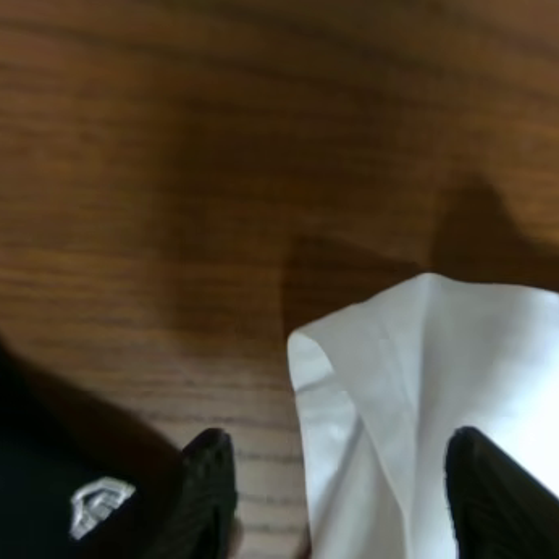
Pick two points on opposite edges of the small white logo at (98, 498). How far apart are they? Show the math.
Physical size ~ 1.6 cm
Edge pixels: (71, 520), (120, 481)
Apparent size = sqrt((120 - 71)**2 + (520 - 481)**2) = 63 px
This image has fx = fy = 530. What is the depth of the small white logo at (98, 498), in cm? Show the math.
Depth = focal length * physical size / apparent size = 530 * 1.6 / 63 = 13.5 cm
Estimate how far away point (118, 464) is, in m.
0.148
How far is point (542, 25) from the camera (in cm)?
15.9
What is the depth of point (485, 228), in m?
0.159
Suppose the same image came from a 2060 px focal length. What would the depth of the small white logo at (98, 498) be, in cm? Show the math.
Depth = focal length * physical size / apparent size = 2060 * 1.6 / 63 = 52.3 cm
